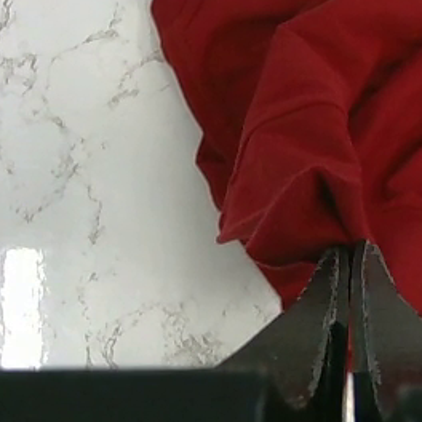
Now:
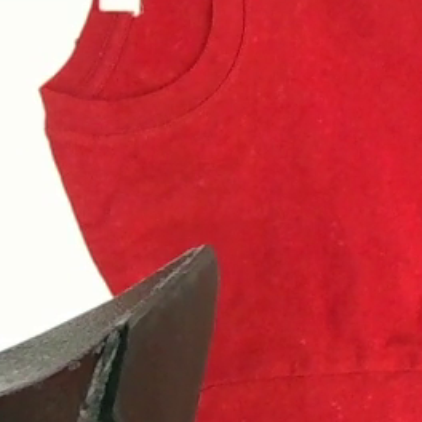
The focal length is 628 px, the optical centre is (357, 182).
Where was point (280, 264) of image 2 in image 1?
hidden
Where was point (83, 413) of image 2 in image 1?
on the gripper
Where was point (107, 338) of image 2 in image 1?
on the gripper
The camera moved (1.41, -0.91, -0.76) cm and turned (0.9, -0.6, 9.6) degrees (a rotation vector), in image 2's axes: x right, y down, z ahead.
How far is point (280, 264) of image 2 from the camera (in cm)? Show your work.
Match in image 1: hidden, so can't triangulate
Estimated depth ~ 35.1 cm
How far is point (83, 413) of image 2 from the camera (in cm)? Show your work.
Match in image 1: it moves with the camera, so can't triangulate
Estimated depth ~ 7.8 cm
